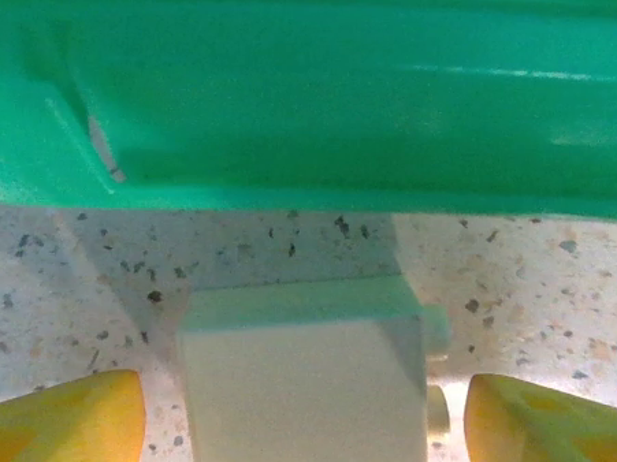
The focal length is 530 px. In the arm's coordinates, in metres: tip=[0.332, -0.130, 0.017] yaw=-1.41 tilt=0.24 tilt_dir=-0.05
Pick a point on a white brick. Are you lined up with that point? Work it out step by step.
White brick: at (303, 394)
Going straight down, the gripper lands at: (302, 402)
Gap right in the image ≈ -0.001 m
Gap up in the image ≈ 0.008 m
Image right, in the arm's axes = (cos(yaw), sin(yaw)) = (cos(-1.41), sin(-1.41)) = (0.160, -0.987)
Image up, in the arm's axes = (-sin(yaw), cos(yaw)) = (0.987, 0.160)
Move = gap right · image right + gap up · image up = -0.001 · (0.160, -0.987) + 0.008 · (0.987, 0.160) = (0.008, 0.002) m
Target = tip + move = (0.332, -0.130) + (0.008, 0.002) = (0.340, -0.128) m
Distance to move = √(0.008² + 0.002²) = 0.008 m
Lined up (within 0.02 m)? 0.008 < 0.02, so yes
